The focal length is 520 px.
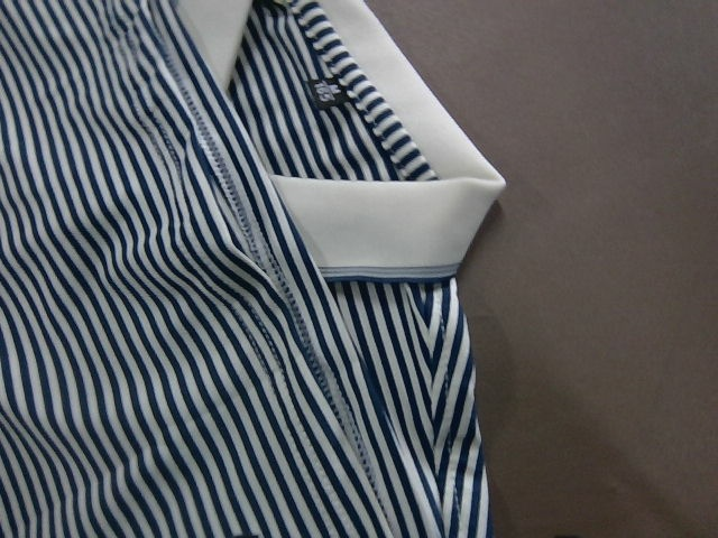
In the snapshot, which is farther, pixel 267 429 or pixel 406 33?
pixel 406 33

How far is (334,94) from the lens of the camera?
213 millimetres

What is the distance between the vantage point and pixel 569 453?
0.180 m

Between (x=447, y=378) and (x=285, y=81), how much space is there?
0.140 meters

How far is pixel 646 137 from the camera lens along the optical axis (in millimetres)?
200

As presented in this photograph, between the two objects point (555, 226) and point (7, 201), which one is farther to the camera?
point (7, 201)

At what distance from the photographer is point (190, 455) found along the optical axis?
19.4cm

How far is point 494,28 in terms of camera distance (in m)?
0.219

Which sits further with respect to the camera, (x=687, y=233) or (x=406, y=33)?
(x=406, y=33)

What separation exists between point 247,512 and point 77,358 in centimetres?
9.3

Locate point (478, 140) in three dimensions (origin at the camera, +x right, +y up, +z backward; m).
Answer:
(0.048, 0.051, -0.210)

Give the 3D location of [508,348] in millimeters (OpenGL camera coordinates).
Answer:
(55, -30, -191)

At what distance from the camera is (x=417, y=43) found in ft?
0.730

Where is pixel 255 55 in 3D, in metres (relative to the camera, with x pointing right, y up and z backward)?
(-0.046, 0.093, -0.227)

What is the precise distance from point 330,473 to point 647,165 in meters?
0.165

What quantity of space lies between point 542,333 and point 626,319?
30mm

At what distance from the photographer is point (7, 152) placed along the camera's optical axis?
0.764 ft

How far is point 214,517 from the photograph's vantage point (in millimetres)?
188

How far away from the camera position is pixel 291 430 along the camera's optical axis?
19.0 centimetres

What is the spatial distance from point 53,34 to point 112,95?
0.049m

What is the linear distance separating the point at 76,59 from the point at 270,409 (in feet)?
0.601
